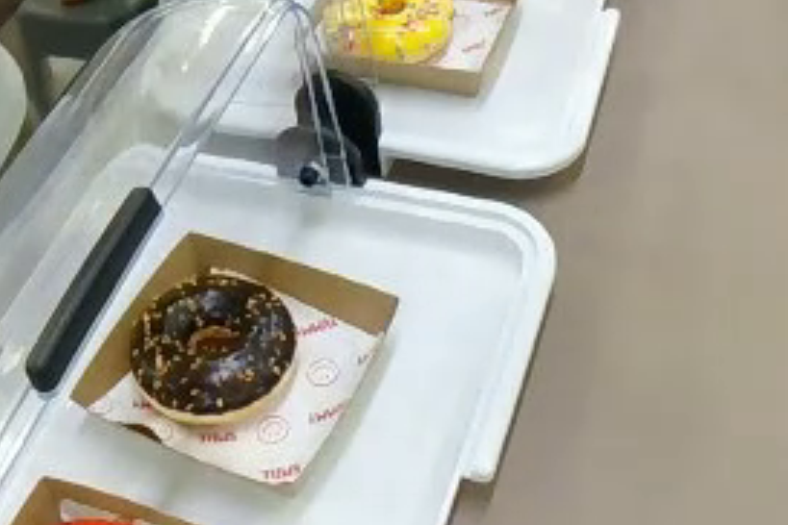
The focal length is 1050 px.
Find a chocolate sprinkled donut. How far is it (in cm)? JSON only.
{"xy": [217, 341], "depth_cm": 57.0}
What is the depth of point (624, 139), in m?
0.677
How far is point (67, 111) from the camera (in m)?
0.477
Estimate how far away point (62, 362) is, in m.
0.370
